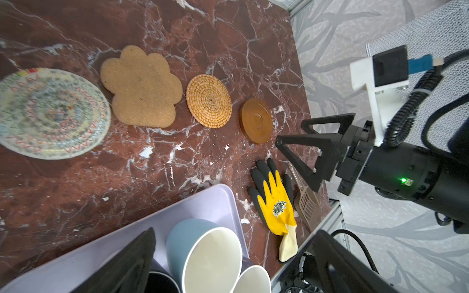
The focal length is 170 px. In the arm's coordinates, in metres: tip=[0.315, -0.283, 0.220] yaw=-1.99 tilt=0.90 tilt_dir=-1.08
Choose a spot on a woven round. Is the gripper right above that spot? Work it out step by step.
Woven round: at (207, 96)
Going straight down, the gripper lands at: (148, 203)
Offset right in the picture: about 0.091 m
Offset up in the picture: about 0.193 m
Picture right, in the arm's axes = (cos(yaw), sin(yaw)) = (cos(-1.99), sin(-1.99)) = (-0.407, -0.913)
Picture up, in the arm's axes = (-sin(yaw), cos(yaw)) = (0.913, -0.407)
Move = offset right * picture right + offset up * picture up = 0.091 * (-0.407, -0.913) + 0.193 * (0.913, -0.407) = (0.139, -0.162) m
Target = tip + move = (0.315, -0.283) + (0.139, -0.162) = (0.454, -0.445) m
Distance to move = sqrt(0.139^2 + (-0.162)^2) = 0.213 m
Lined up (within 0.02 m)? 0.213 >= 0.02, so no
